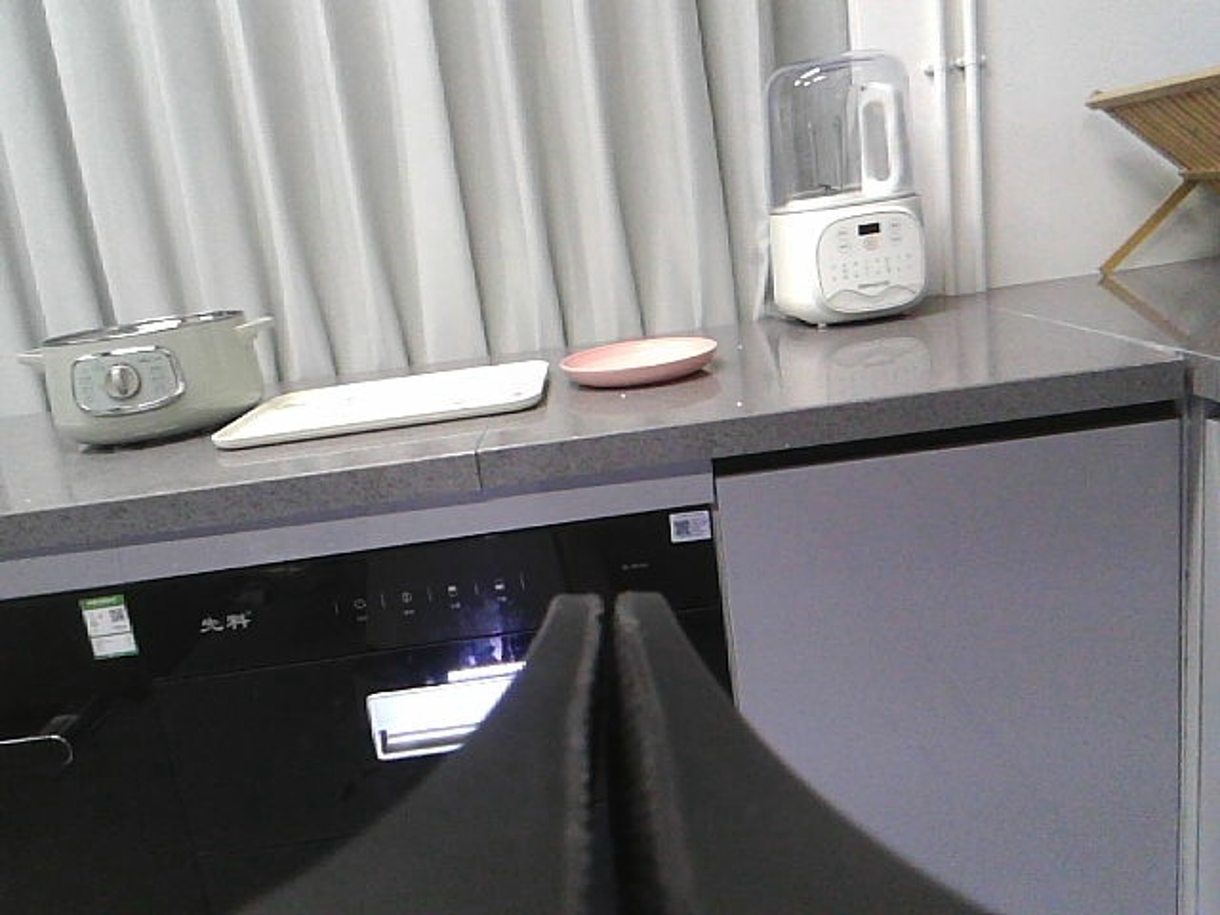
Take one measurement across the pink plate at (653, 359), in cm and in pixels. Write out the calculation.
True span ≈ 17.6 cm
Opposite edges: (567, 372), (713, 351)
Span in pixels = sqrt((713 - 567)^2 + (372 - 351)^2) = 148 px
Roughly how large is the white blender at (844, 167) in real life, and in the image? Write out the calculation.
True span ≈ 36.6 cm
Opposite edges: (840, 56), (850, 319)
Span in pixels = sqrt((850 - 840)^2 + (319 - 56)^2) = 263 px
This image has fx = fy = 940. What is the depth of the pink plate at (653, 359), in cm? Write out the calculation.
Depth = focal length * true span / span in pixels = 940 * 17.6 / 148 = 111.8 cm
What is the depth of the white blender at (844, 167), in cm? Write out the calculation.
Depth = focal length * true span / span in pixels = 940 * 36.6 / 263 = 130.8 cm
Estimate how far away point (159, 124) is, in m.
1.46
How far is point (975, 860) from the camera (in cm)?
105.5
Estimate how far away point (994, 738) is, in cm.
101.7
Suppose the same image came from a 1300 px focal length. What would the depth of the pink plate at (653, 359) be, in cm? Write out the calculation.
Depth = focal length * true span / span in pixels = 1300 * 17.6 / 148 = 154.6 cm
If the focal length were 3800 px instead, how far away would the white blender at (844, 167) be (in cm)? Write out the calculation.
Depth = focal length * true span / span in pixels = 3800 * 36.6 / 263 = 528.8 cm
